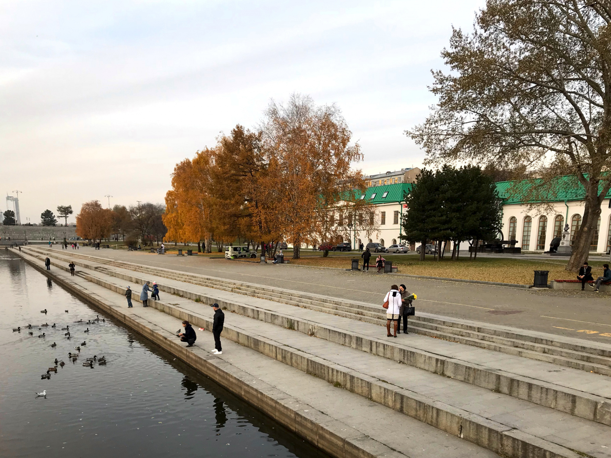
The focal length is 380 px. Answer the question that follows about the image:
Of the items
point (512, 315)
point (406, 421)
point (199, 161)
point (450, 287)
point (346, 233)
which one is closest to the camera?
point (406, 421)

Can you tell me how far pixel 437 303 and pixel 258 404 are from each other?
30.8 ft

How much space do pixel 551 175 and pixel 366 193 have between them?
52285 millimetres

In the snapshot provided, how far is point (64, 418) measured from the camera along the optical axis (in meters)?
9.26

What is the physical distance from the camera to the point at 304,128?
121ft

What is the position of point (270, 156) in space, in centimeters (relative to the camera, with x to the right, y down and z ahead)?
(-366, -768, 4002)

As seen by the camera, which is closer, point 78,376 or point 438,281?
point 78,376

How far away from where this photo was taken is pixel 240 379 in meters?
9.99

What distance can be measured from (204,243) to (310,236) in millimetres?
36830

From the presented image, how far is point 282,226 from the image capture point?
34.9 metres

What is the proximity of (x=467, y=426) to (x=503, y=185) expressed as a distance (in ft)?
184

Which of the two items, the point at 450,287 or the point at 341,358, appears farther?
the point at 450,287

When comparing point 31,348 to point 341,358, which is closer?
point 341,358

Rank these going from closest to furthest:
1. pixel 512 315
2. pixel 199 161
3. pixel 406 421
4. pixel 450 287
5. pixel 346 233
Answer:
pixel 406 421 < pixel 512 315 < pixel 450 287 < pixel 346 233 < pixel 199 161

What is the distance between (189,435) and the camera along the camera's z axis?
854 cm

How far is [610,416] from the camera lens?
6438 millimetres

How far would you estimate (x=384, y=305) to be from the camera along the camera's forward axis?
1156cm

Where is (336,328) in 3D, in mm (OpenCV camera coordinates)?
(1020, 3304, 12582)

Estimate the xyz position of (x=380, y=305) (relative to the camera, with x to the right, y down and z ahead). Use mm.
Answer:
(2929, 3012, 14863)

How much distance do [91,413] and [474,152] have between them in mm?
23029

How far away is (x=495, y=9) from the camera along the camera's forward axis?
20.4m

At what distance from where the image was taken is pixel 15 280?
36551mm

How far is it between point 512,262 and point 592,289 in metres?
16.0
